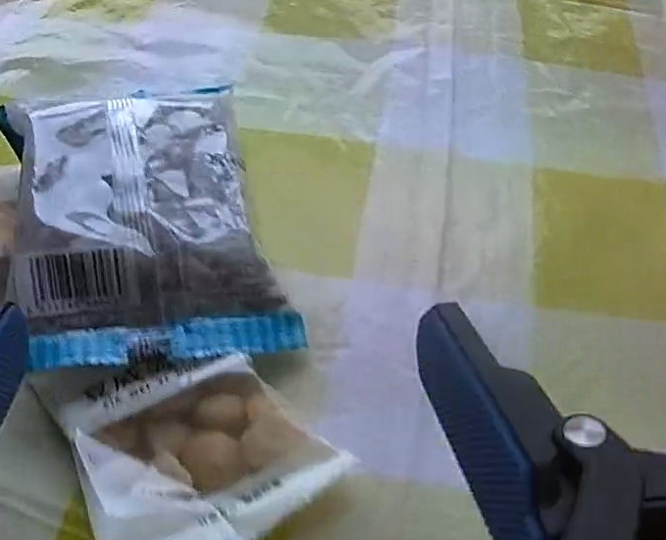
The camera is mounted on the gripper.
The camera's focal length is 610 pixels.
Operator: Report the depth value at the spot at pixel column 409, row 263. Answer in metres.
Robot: 0.184 metres
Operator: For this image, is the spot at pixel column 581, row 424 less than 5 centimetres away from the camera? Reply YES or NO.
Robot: NO
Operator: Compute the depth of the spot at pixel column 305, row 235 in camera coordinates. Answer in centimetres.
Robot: 18.9 centimetres
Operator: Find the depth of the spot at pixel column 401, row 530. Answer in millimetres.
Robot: 144 millimetres
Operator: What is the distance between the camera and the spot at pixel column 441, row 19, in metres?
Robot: 0.240 metres
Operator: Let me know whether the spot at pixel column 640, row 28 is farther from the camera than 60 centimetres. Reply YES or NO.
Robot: NO
